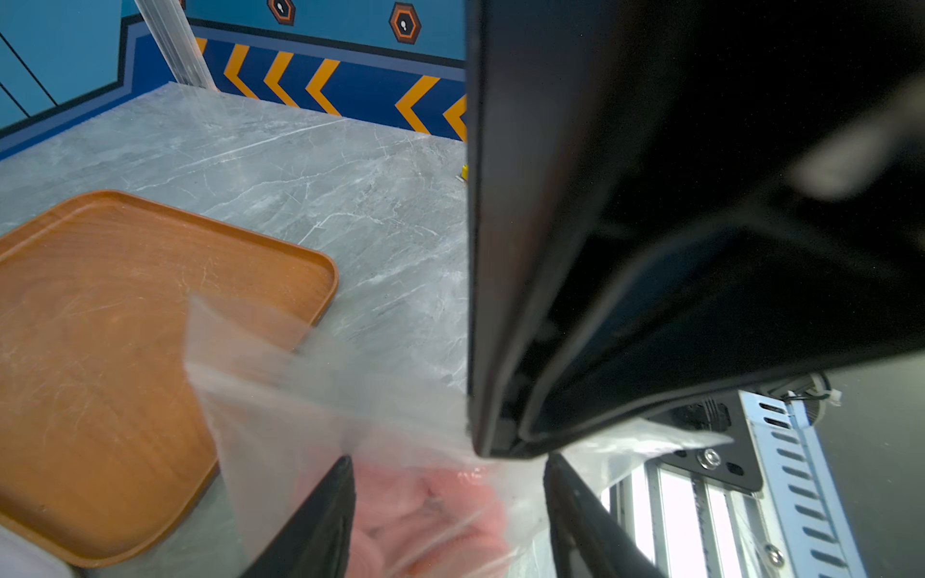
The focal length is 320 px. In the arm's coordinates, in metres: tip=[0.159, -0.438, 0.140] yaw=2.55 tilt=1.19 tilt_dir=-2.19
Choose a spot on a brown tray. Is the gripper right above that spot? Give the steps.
Brown tray: pixel (107, 450)
Spot straight below the gripper: (441, 526)
Error right in the picture ~ -0.211 m
Error up in the picture ~ 0.036 m
Picture right, in the arm's axes = (cos(yaw), sin(yaw)) = (cos(2.55), sin(2.55)) = (-0.830, 0.558)
Picture up, in the arm's axes = (-sin(yaw), cos(yaw)) = (-0.558, -0.830)
Move = error right * picture right + error up * picture up = -0.211 * (-0.830, 0.558) + 0.036 * (-0.558, -0.830) = (0.155, -0.148) m
New position = tip + move = (0.159, -0.438) + (0.155, -0.148) = (0.314, -0.586) m
Length of the move = sqrt(0.155**2 + (-0.148)**2) = 0.214 m
Lined up (within 0.02 m)? 0.214 >= 0.02, so no
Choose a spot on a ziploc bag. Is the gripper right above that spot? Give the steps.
Ziploc bag: pixel (416, 522)
Spot straight below the gripper: (441, 526)
Error right in the picture ~ -0.015 m
Error up in the picture ~ 0.001 m
Picture right, in the arm's axes = (cos(yaw), sin(yaw)) = (cos(2.55), sin(2.55)) = (-0.830, 0.558)
Picture up, in the arm's axes = (-sin(yaw), cos(yaw)) = (-0.558, -0.830)
Move = error right * picture right + error up * picture up = -0.015 * (-0.830, 0.558) + 0.001 * (-0.558, -0.830) = (0.012, -0.009) m
New position = tip + move = (0.159, -0.438) + (0.012, -0.009) = (0.171, -0.447) m
Length of the move = sqrt(0.012**2 + (-0.009)**2) = 0.015 m
Lined up (within 0.02 m)? 0.015 < 0.02, so yes
